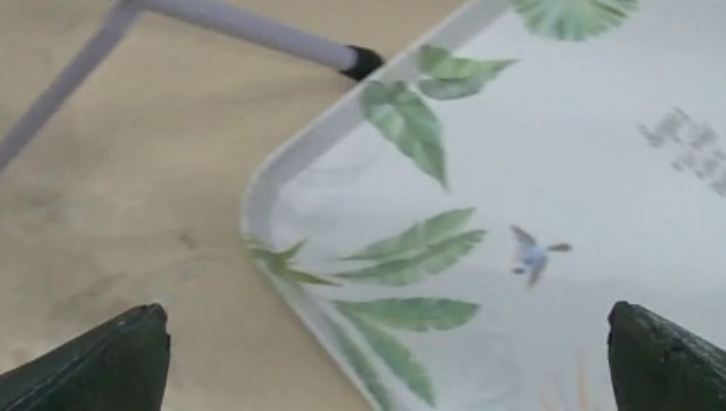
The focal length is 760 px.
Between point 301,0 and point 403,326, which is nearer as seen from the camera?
point 403,326

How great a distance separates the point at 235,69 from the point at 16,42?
144 millimetres

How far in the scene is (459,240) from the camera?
0.390 meters

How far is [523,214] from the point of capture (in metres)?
0.391

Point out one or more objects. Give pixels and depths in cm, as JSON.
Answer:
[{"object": "leaf-patterned tray", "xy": [616, 151], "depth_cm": 39.7}]

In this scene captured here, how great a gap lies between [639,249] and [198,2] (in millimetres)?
242

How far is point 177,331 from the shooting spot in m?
0.395

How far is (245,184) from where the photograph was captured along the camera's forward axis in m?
0.424

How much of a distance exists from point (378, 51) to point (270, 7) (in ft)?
0.249

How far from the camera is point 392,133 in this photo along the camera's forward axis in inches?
16.52

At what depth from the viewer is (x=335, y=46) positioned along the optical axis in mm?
408

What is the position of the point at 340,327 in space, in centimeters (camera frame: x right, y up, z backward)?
(-1.1, -6.1, -38.0)

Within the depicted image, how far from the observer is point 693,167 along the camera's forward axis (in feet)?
1.274

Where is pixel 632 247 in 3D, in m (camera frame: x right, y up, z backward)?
(0.136, -0.021, -0.376)

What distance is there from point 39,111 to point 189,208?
0.368 feet

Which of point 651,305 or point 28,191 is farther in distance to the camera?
point 28,191

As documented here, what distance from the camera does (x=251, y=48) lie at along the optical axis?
459 mm

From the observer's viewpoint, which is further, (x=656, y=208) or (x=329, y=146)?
(x=329, y=146)
